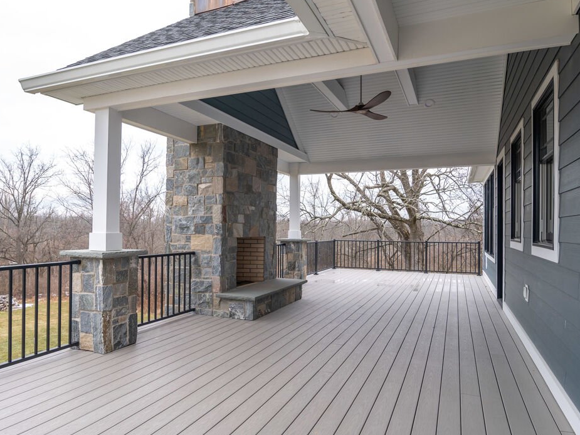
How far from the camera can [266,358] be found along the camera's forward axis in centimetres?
380

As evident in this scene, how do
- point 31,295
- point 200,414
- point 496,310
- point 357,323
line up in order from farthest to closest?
1. point 31,295
2. point 496,310
3. point 357,323
4. point 200,414

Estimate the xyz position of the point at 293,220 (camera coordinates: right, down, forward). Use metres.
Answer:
(0.06, 0.05, 8.84)

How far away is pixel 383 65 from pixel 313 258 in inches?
303

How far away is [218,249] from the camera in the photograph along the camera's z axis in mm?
5415

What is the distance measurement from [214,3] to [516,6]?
14.7 ft

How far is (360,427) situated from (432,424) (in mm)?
442

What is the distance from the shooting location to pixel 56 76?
3.63 metres

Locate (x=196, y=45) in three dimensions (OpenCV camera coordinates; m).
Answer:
(-0.72, -1.31, 3.13)

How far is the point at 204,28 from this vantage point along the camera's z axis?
358cm

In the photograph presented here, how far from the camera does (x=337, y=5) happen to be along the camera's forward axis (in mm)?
2395

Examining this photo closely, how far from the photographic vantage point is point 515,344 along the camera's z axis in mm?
4427

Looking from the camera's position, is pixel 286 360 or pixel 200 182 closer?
pixel 286 360

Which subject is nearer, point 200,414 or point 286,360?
point 200,414

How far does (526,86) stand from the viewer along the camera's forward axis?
4.04m

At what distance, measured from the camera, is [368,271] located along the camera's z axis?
432 inches

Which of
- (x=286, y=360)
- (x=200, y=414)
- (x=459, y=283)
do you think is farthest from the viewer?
(x=459, y=283)

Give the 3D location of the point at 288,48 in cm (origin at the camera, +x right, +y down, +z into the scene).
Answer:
(-2, -123, 302)

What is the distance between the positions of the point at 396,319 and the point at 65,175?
43.5 feet

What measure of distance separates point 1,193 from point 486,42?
14.7 meters

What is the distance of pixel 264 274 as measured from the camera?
6583 mm

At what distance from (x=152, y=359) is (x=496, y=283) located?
5729mm
